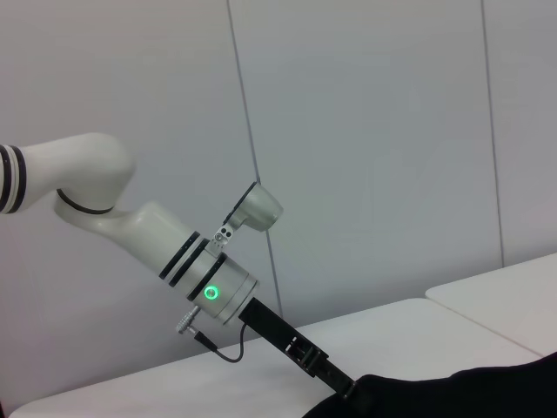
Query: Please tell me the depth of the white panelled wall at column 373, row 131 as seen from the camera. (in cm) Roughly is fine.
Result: Approximately 81 centimeters.
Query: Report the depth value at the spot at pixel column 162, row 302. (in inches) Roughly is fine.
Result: About 30 inches from the camera.
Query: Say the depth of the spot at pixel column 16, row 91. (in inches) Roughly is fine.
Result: Approximately 27 inches.
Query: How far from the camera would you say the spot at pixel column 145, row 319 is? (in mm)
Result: The depth is 769 millimeters.
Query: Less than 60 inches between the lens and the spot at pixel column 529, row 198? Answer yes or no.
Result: Yes
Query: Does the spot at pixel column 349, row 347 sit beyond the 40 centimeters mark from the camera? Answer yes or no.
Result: Yes
